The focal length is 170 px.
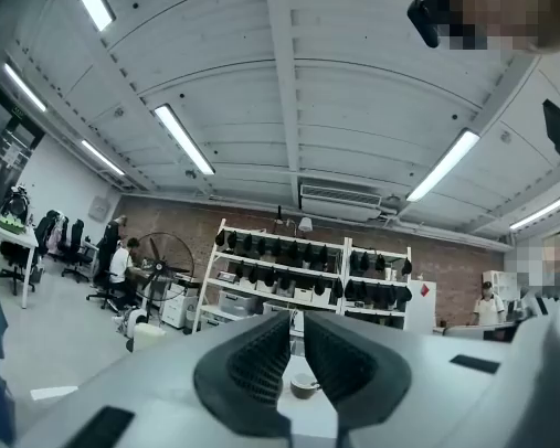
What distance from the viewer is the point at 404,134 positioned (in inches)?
63.17

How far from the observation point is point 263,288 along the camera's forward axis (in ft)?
8.19

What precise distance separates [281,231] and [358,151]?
2.16 m

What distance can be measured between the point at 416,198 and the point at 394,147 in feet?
2.62

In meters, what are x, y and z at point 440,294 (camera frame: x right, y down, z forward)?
(3.462, 1.522, 2.539)

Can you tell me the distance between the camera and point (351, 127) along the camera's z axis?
1.80 metres

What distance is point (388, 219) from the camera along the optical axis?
284.2 cm

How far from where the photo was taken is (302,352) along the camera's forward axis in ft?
6.84

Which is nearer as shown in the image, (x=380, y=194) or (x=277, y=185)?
(x=380, y=194)

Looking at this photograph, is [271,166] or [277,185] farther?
[277,185]

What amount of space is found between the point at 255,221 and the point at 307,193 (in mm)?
1422

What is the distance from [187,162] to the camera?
10.371 ft

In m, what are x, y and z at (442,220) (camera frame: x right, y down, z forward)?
(3.773, -0.124, 2.903)

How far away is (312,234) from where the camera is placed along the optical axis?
342.2 centimetres

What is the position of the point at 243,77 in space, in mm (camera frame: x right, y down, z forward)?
(-430, -1621, 1514)

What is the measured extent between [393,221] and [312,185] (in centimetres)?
182.9

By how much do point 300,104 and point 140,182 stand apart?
15.642ft

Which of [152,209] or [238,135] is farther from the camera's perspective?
[152,209]

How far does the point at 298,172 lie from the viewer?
256.9cm

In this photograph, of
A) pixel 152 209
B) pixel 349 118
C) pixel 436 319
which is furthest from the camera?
pixel 152 209

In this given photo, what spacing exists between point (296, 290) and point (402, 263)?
81.19 inches

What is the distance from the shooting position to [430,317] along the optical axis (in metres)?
1.93

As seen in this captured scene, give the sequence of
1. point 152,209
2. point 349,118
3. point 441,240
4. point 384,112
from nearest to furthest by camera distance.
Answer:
point 384,112
point 349,118
point 441,240
point 152,209
